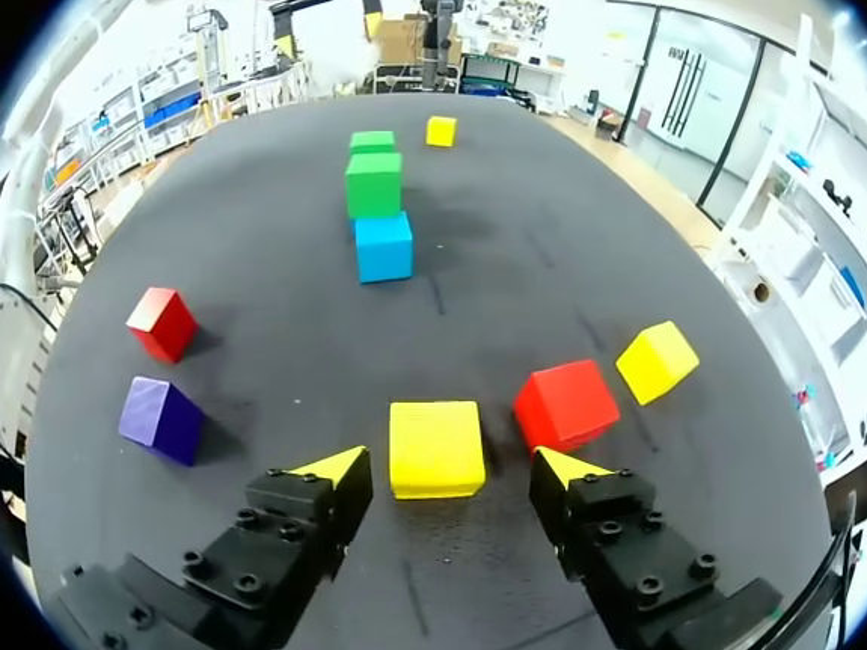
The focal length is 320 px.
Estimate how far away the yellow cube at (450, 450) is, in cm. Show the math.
True size ≈ 3.1 cm
Edge pixels: (389, 450), (483, 450)
Size in pixels = 483 - 389 = 94 px
Distance from the camera = focal length × true size / size in pixels = 320 × 3.1 / 94 = 10.6 cm
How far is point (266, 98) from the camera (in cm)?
207.6
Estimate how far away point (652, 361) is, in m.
0.141
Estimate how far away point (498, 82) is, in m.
3.074
